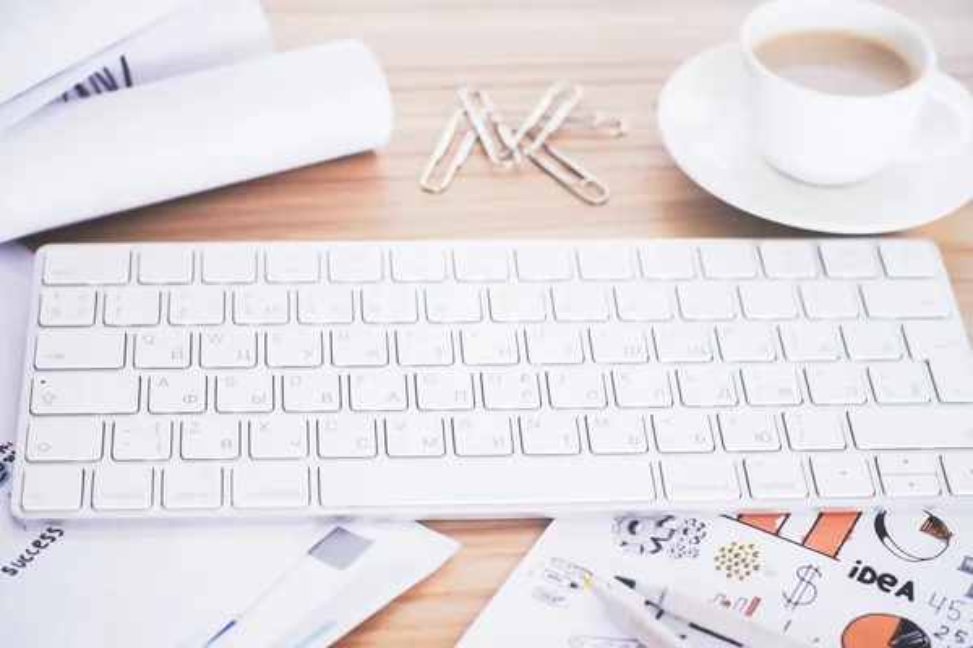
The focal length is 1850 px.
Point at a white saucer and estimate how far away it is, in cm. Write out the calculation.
Pixel: (784, 198)
Endpoints: (660, 114), (952, 211)
Size in pixels = sqrt((952 - 660)**2 + (211 - 114)**2) = 308 px
True size ~ 9.9 cm
Distance from the camera = focal length * true size / size in pixels = 1850 * 9.9 / 308 = 59.5 cm
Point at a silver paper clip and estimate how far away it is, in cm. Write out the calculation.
Pixel: (445, 149)
Endpoints: (428, 191), (464, 110)
Size in pixels = sqrt((464 - 428)**2 + (191 - 110)**2) = 89 px
True size ~ 2.9 cm
Distance from the camera = focal length * true size / size in pixels = 1850 * 2.9 / 89 = 60.3 cm
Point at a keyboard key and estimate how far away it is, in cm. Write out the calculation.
Pixel: (85, 394)
Endpoints: (31, 396), (138, 392)
Size in pixels = sqrt((138 - 31)**2 + (396 - 392)**2) = 107 px
True size ~ 3.0 cm
Distance from the camera = focal length * true size / size in pixels = 1850 * 3.0 / 107 = 51.9 cm
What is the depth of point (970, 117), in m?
0.603
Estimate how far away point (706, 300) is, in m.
0.557
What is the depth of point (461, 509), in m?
0.510
